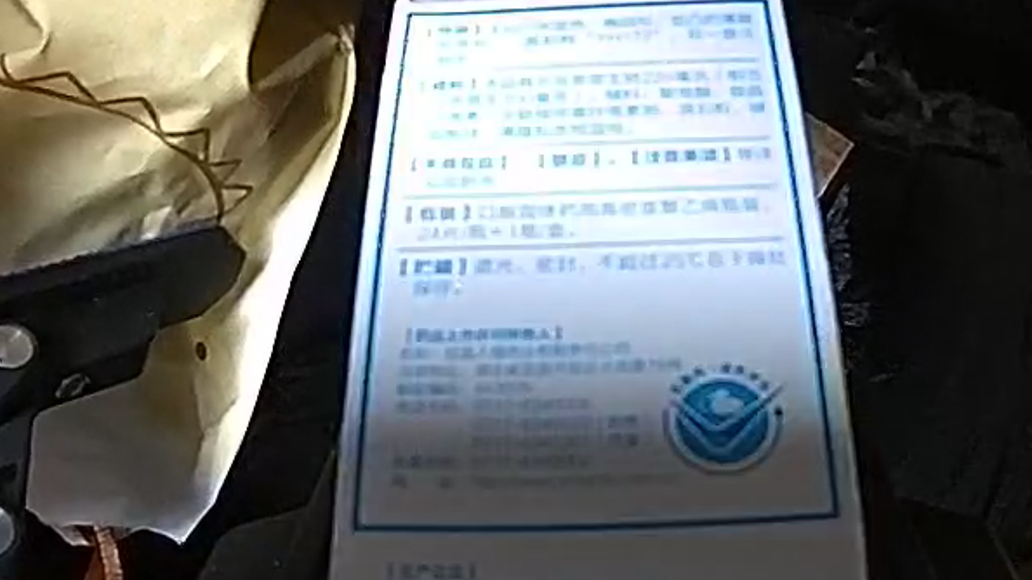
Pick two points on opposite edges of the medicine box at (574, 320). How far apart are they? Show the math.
Real span ≈ 4.2 cm
Edge pixels: (351, 344), (833, 293)
Apparent span = √((833 - 351)² + (344 - 293)²) = 485 px
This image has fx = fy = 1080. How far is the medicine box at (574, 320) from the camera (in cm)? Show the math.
Depth = focal length · real span / apparent span = 1080 · 4.2 / 485 = 9.4 cm
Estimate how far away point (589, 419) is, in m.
0.086
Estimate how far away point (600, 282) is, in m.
0.093
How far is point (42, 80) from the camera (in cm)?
13.3
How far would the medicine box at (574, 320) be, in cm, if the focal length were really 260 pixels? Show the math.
Depth = focal length · real span / apparent span = 260 · 4.2 / 485 = 2.3 cm
